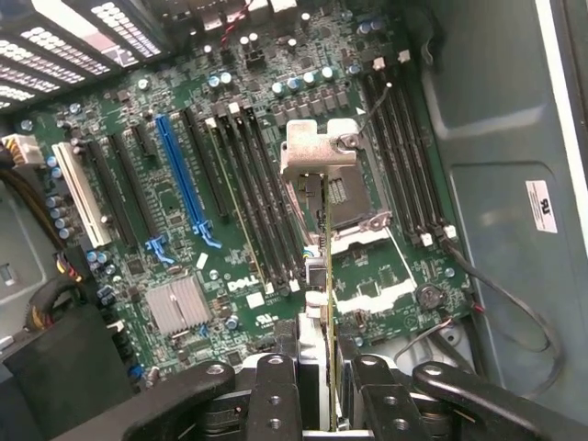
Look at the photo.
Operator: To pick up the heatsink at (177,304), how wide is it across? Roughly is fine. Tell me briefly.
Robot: It measures about 46 millimetres.
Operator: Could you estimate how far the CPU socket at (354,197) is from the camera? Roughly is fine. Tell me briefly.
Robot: The camera is 302 millimetres from the CPU socket at (354,197).
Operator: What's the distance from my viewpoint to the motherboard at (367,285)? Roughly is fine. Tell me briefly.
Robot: Maybe 316 millimetres.
